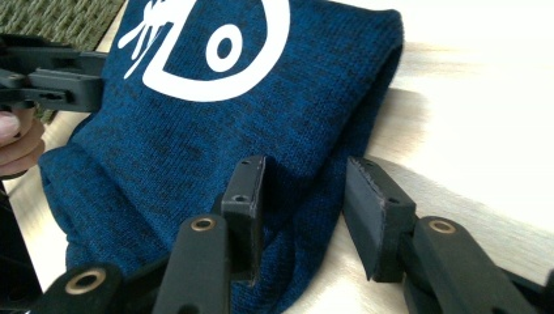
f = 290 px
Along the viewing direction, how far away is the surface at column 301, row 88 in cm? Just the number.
11
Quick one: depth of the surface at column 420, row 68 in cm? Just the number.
11
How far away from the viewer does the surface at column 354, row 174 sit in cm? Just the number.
9
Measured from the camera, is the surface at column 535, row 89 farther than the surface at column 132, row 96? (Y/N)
N.
